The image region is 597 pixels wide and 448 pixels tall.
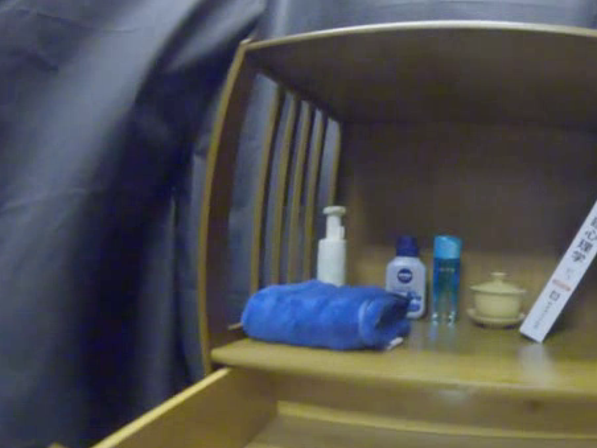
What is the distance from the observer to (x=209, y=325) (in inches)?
18.09

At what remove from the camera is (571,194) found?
60.1 cm

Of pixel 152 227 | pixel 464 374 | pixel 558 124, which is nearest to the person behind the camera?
pixel 464 374

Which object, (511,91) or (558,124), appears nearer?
(511,91)

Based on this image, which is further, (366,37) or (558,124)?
(558,124)

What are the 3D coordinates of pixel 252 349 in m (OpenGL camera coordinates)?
(-0.057, -0.149, -0.462)

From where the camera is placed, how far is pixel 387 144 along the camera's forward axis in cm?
75.2

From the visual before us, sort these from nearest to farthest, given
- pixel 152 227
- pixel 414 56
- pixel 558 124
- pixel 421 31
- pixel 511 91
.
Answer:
pixel 421 31 → pixel 414 56 → pixel 511 91 → pixel 558 124 → pixel 152 227

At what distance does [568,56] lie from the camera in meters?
0.37

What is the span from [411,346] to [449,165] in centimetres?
38.1

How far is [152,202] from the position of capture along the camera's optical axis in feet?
2.82

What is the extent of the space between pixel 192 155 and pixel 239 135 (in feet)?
1.53

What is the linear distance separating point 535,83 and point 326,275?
427mm

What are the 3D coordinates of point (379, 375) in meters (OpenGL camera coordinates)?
(0.067, -0.155, -0.362)

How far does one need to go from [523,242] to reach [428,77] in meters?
0.35

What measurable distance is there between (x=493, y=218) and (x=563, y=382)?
40.6cm

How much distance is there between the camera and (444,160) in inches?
27.68

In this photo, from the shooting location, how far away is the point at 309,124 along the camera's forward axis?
2.141ft

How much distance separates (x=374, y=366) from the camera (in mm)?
388

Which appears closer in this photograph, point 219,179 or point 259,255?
point 219,179

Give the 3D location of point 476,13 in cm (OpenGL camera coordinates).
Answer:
(29.1, 52.6, -77.1)

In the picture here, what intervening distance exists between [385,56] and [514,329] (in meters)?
0.46

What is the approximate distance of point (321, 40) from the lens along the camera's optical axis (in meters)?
0.45
